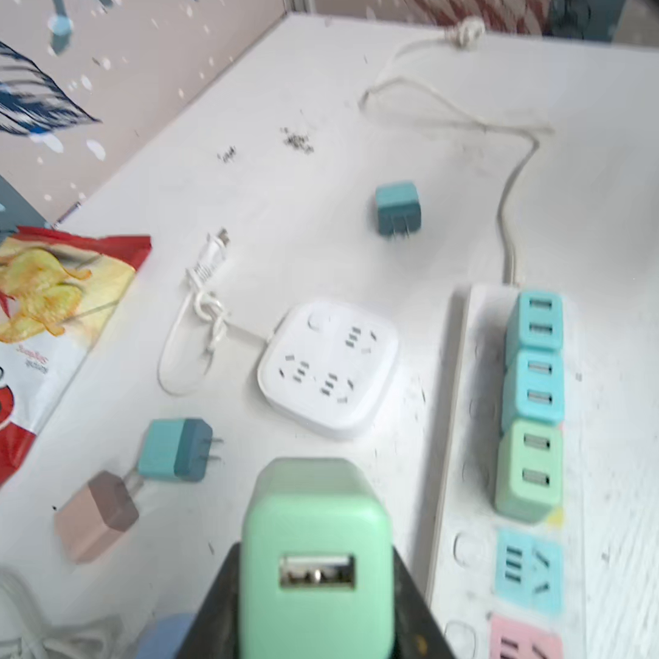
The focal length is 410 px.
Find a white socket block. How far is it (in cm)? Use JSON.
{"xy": [328, 360], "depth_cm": 31.8}
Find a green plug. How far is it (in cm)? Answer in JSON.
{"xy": [316, 603], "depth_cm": 6.5}
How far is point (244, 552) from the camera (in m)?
0.07
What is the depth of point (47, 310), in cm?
39.1
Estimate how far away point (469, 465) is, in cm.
26.1
